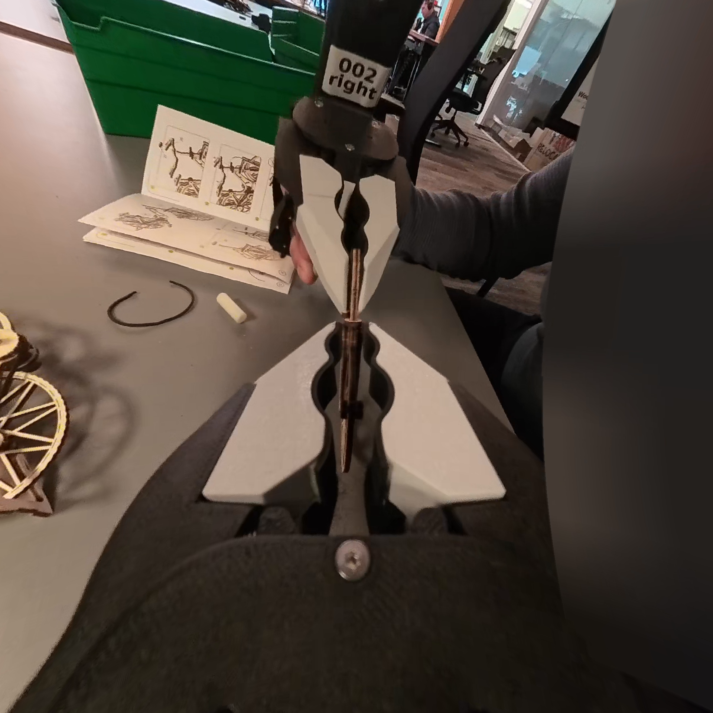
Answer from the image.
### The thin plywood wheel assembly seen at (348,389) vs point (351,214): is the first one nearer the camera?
yes

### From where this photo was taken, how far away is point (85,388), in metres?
0.170 metres

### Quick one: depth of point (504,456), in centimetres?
7.3 centimetres

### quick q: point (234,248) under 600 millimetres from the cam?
yes

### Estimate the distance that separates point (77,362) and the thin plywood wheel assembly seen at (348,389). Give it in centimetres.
16.6 centimetres

